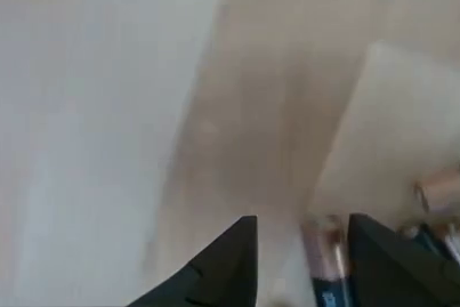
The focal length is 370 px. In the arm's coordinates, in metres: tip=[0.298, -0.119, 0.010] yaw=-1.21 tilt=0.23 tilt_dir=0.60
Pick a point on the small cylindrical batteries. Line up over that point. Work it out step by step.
Small cylindrical batteries: pixel (330, 293)
Going straight down, the gripper lands at: (300, 221)
Error right in the picture ≈ 0.010 m
Error up in the picture ≈ -0.020 m
Picture right, in the arm's axes = (cos(yaw), sin(yaw)) = (cos(-1.21), sin(-1.21)) = (0.353, -0.936)
Picture up, in the arm's axes = (-sin(yaw), cos(yaw)) = (0.936, 0.353)
Move = error right × picture right + error up × picture up = 0.010 × (0.353, -0.936) + (-0.020) × (0.936, 0.353) = (-0.015, -0.016) m
Target = tip + move = (0.298, -0.119) + (-0.015, -0.016) = (0.283, -0.135) m
Distance to move = √((-0.015)² + (-0.016)²) = 0.022 m
Already lined up (within 0.02 m)? 0.022 ≥ 0.02, so no
